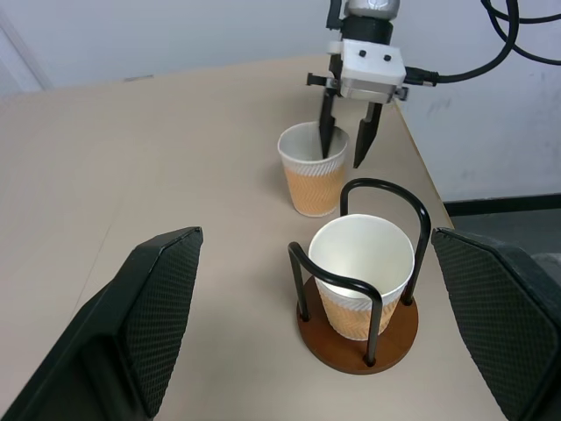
Of the holder at column 359, row 303 and pixel column 265, row 233, the one farther from the camera is pixel column 265, row 233.
Pixel column 259, row 405 lies at roughly 266 mm from the camera.
The camera depth at pixel column 181, row 163 is 476 mm.
Pixel column 300, row 226 has a depth from the camera of 375 mm.
The picture puts pixel column 384, row 312 at a depth of 233 mm.
